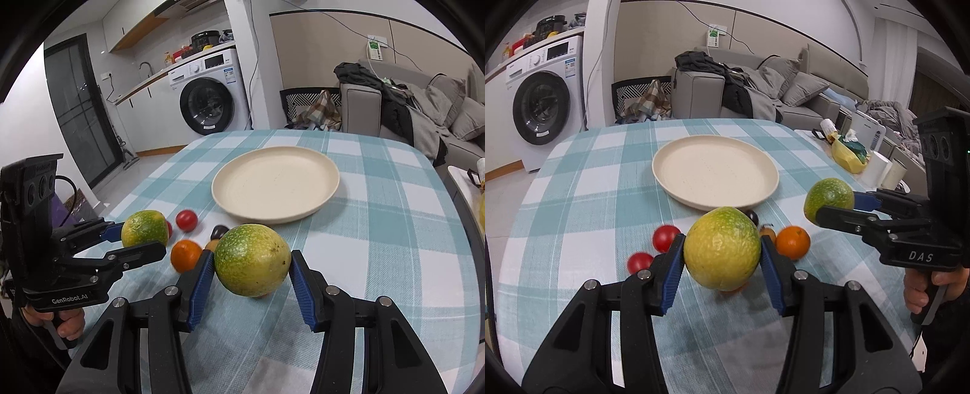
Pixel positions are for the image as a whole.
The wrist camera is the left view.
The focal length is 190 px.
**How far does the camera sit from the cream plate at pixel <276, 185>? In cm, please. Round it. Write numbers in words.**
Twenty-nine centimetres

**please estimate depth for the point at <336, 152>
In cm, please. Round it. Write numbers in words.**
Thirty-five centimetres

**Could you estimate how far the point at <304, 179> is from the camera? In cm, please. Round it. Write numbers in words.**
Twenty-nine centimetres

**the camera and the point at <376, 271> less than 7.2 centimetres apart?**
No

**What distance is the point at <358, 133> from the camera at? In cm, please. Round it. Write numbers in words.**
Seventy-nine centimetres

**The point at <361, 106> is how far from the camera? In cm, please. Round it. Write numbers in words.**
Sixty-eight centimetres

